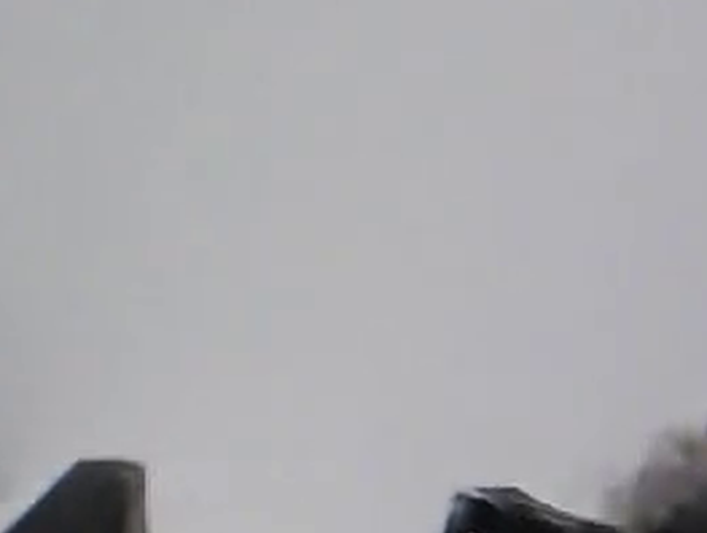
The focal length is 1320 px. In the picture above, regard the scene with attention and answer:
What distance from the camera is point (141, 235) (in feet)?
2.531

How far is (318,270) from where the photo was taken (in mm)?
730

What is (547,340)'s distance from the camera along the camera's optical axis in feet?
2.253

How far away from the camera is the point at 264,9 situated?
711 millimetres

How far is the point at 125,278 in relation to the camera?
0.781m

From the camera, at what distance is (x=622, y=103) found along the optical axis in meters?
0.645

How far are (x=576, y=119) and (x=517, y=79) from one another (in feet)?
0.119

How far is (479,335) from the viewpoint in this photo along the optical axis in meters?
0.701

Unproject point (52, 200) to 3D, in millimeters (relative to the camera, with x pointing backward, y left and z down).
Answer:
(-791, 179, -39)

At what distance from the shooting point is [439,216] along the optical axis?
69.6 cm

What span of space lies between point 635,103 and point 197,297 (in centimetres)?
27.6

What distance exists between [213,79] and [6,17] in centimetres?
14.0

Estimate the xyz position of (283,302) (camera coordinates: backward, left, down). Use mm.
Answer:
(-743, 39, 20)

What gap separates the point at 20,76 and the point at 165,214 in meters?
0.123

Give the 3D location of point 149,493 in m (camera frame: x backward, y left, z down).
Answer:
(-0.803, 0.122, 0.135)

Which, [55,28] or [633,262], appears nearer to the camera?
[633,262]

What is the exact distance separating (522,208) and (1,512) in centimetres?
38.8

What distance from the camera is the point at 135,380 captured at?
79.2 centimetres

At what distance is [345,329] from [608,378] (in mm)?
146
